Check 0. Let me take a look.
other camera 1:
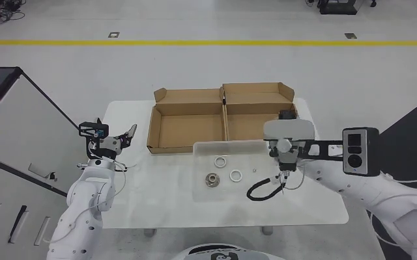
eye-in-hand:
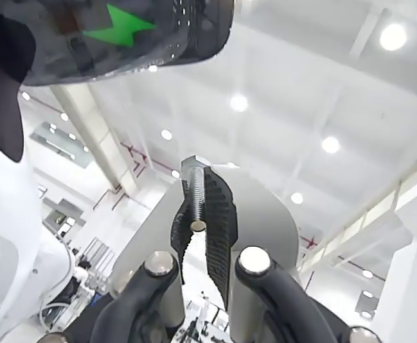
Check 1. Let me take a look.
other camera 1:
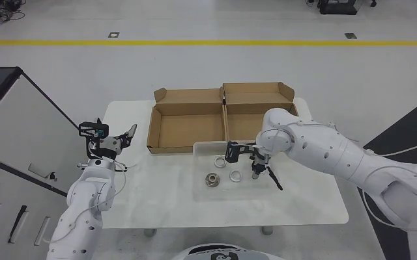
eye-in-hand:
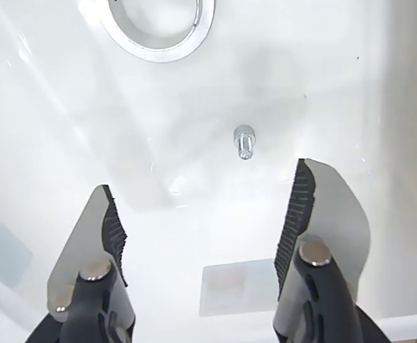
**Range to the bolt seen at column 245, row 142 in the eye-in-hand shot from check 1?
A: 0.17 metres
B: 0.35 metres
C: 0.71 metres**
A

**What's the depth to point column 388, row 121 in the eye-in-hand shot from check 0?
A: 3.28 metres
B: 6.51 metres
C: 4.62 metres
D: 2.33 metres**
C

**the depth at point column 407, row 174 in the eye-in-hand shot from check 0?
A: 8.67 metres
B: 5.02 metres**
B

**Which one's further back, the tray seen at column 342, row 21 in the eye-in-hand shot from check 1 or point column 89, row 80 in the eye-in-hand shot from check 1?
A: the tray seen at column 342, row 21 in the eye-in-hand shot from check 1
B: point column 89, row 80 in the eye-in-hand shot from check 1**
B

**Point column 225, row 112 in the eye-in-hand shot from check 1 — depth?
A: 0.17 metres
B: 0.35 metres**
A

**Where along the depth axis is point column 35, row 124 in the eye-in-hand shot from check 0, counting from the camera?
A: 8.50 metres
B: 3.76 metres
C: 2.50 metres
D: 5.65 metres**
A

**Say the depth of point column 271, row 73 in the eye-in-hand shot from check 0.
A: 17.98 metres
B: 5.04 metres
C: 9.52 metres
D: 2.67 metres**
B

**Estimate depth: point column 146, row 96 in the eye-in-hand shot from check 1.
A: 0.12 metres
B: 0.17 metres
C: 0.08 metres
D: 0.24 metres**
B

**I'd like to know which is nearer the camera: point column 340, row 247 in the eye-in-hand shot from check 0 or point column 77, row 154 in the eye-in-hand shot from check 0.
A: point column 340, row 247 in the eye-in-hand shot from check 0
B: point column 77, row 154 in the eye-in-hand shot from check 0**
A

